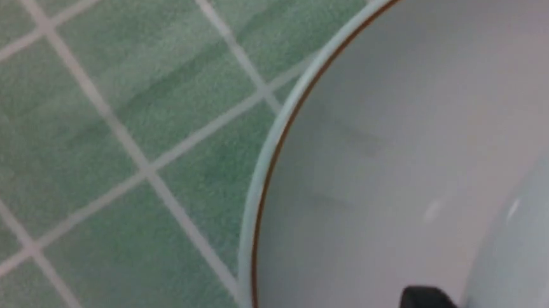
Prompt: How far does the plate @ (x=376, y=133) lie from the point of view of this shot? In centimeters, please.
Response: About 15.6 centimeters.

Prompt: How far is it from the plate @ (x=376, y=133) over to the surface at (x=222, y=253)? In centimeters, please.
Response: roughly 5.3 centimeters

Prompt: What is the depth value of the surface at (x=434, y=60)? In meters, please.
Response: Its depth is about 0.157 meters.

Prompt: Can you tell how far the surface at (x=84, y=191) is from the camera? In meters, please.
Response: I'd estimate 0.156 meters.

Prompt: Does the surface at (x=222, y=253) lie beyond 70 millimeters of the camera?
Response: yes

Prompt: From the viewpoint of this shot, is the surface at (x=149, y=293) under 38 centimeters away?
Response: yes

